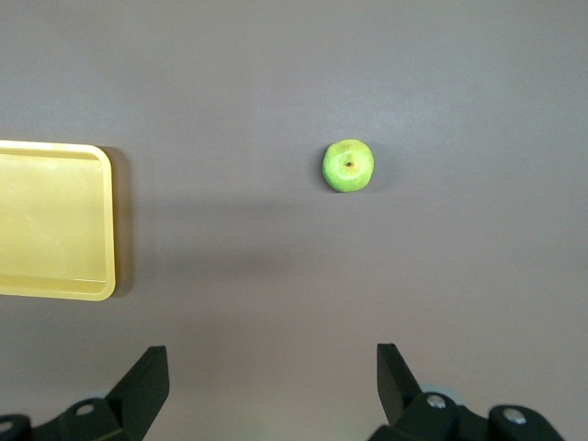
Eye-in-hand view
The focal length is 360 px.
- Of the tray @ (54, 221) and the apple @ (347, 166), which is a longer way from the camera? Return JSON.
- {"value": "tray"}
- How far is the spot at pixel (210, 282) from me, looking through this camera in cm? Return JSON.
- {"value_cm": 62.0}
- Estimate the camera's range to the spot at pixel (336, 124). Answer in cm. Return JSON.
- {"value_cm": 56.2}
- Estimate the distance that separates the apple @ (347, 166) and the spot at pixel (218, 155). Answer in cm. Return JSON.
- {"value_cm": 21.5}
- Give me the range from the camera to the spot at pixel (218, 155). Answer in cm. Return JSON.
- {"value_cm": 58.0}
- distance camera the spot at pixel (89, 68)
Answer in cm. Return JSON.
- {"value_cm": 56.7}
